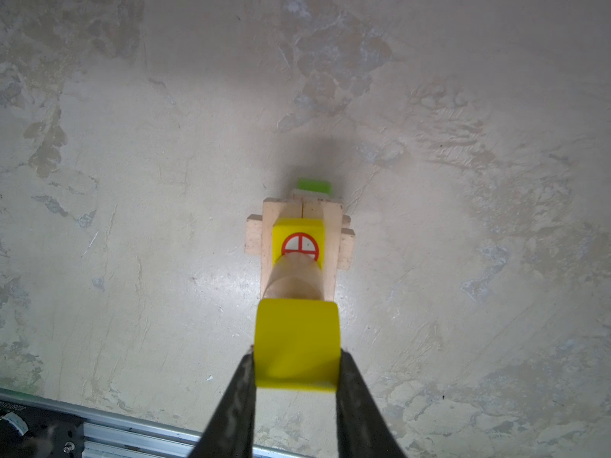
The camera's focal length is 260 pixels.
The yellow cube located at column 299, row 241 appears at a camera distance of 14.2 centimetres.
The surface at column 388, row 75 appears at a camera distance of 23.0 centimetres.
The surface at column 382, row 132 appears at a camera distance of 24.1 centimetres.
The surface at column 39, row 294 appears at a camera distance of 30.0 centimetres.
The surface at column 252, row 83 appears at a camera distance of 23.6 centimetres.
